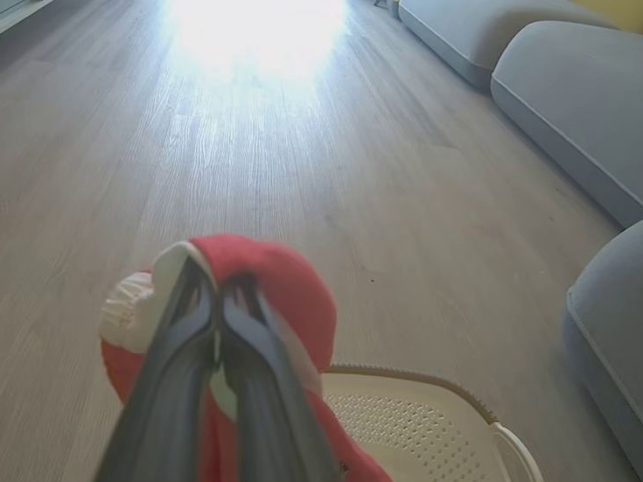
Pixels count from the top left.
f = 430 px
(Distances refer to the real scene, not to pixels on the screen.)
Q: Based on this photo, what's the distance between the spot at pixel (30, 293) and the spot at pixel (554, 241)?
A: Roughly 46.1 in in a straight line.
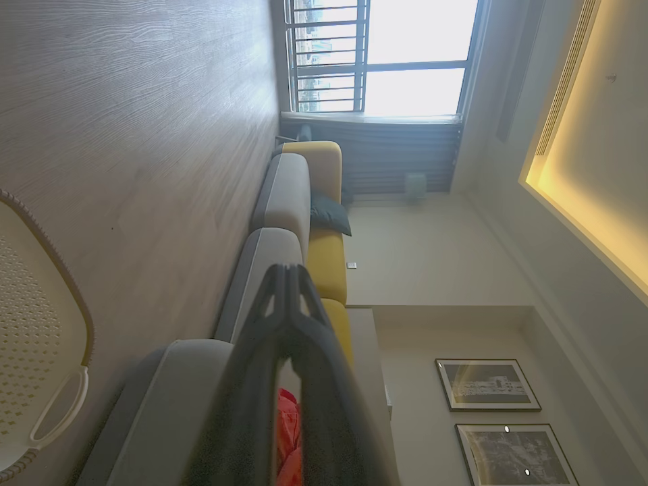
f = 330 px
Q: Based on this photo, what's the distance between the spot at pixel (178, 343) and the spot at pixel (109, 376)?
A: Roughly 6.5 in in a straight line.
